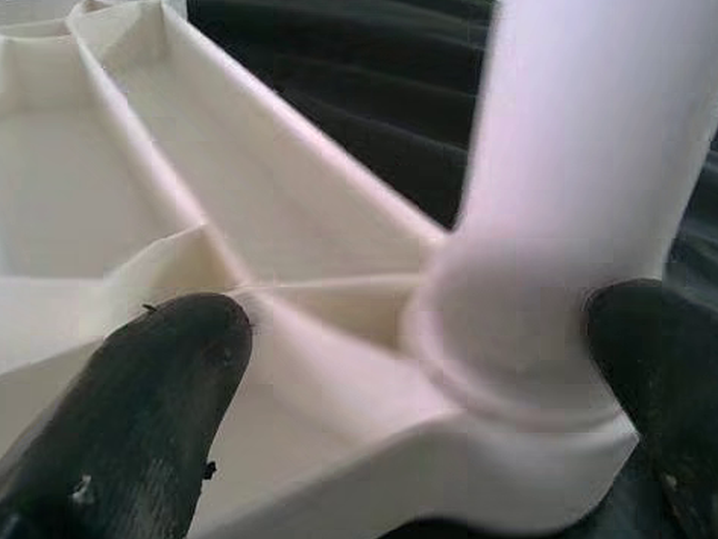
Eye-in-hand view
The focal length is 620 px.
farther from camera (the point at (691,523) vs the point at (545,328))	point at (545,328)
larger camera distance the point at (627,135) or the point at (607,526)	point at (607,526)
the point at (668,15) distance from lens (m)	0.082
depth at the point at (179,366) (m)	0.075
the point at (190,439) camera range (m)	0.076
